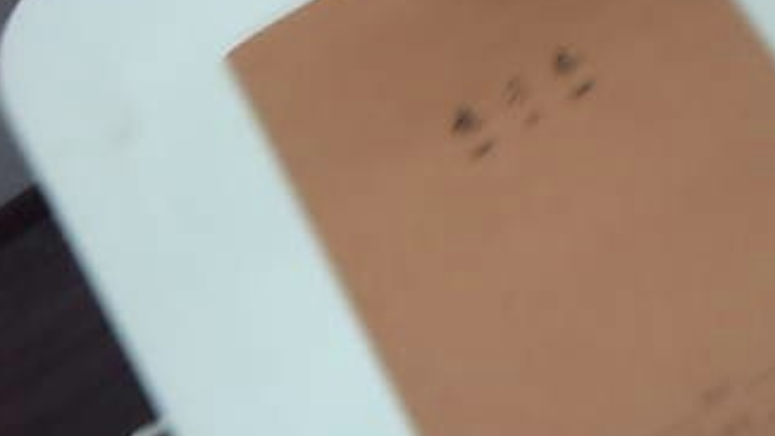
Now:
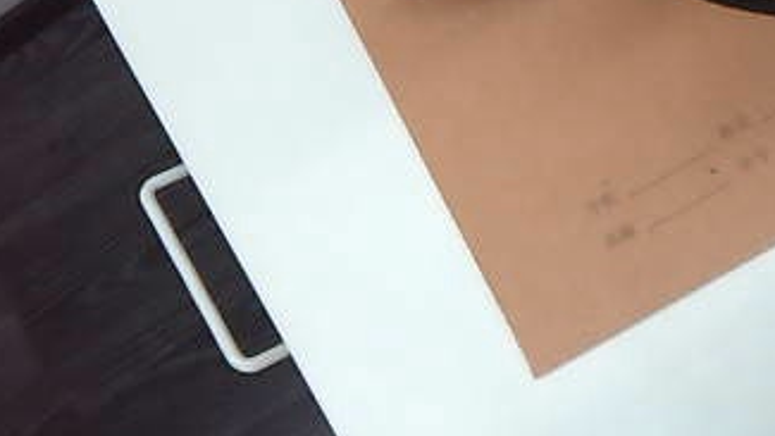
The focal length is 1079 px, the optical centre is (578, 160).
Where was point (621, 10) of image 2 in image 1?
[604, 277]
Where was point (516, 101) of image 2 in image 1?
[503, 367]
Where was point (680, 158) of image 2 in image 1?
[666, 425]
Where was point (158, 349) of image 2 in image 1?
out of view
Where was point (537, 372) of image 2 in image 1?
out of view
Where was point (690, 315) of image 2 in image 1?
out of view
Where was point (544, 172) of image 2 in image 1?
out of view
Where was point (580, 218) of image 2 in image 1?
out of view
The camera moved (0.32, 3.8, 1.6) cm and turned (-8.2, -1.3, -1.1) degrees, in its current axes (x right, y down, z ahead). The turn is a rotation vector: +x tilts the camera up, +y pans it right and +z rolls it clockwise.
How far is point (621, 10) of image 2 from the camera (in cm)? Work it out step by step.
Same point in image 1: (604, 277)
Lens distortion: small
Without the rotation = (604, 277) rotated by (8.2, 1.3, 1.1) degrees = (628, 123)
Shift in y = 123 - 10 = 113 px
Pixels from centre = 123 - 160 = -37 px
Depth = (focal length · move down - pixels from centre · move ahead) / shift = (1079 · 3.8 - (-37) · 1.6) / 113 = (4100.2 - (-59.2)) / 113 = 4159.4 / 113 = 36.8 cm
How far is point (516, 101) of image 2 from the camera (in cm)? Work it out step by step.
Same point in image 1: (503, 367)
Lens distortion: small
Without the rotation = (503, 367) rotated by (8.2, 1.3, 1.1) degrees = (526, 209)
Shift in y = 209 - 101 = 108 px
Pixels from centre = 209 - 160 = 49 px
Depth = (focal length · move down - pixels from centre · move ahead) / shift = (1079 · 3.8 - 49 · 1.6) / 108 = (4100.2 - 78.4) / 108 = 4021.8 / 108 = 37.2 cm
